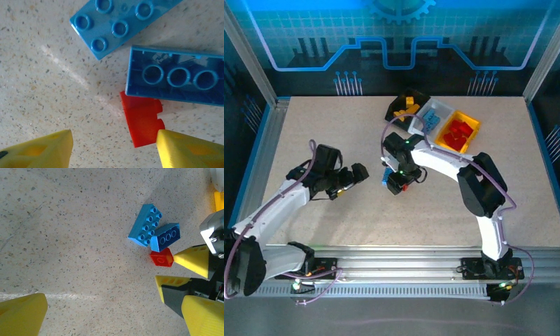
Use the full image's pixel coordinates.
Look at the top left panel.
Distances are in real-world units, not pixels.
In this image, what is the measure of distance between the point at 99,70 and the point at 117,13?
0.048 metres

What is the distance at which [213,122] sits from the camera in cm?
11.6

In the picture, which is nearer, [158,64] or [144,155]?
[158,64]

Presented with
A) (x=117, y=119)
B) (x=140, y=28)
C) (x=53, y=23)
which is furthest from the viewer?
(x=117, y=119)

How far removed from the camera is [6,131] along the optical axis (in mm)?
156

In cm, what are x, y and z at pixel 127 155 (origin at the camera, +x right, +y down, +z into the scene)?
(1.6, 7.4, 14.4)

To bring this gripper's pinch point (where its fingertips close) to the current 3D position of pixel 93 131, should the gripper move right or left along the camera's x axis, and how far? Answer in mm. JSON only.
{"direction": "left", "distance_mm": 21}

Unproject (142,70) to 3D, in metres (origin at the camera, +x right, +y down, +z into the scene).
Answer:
(0.019, -0.009, 0.086)

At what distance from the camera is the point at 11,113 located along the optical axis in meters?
0.145

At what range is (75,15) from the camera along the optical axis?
0.271 feet

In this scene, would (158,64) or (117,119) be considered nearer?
(158,64)

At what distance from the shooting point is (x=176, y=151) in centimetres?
6.7

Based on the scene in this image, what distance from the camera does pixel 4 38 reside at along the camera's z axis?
0.115m

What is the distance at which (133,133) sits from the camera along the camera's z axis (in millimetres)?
94

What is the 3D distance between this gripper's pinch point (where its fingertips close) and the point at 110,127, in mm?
41

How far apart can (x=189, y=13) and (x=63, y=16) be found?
0.089 metres

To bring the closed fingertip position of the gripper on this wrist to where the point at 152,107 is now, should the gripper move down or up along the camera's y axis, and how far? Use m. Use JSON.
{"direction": "up", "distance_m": 0.020}

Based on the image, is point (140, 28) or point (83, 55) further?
point (83, 55)

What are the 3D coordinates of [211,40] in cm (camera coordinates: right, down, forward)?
(6.9, -3.1, 9.4)

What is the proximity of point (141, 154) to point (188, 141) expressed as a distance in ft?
0.270

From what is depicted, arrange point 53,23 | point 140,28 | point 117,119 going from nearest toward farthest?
point 140,28 → point 53,23 → point 117,119

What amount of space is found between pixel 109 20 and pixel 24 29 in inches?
3.00

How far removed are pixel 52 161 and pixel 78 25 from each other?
0.243 ft

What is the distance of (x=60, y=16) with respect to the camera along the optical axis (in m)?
0.102

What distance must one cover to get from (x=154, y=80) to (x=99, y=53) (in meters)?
0.040

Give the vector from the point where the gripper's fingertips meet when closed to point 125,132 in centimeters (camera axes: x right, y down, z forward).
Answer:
(1.2, 1.2, 4.0)

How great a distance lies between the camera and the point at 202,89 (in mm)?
85
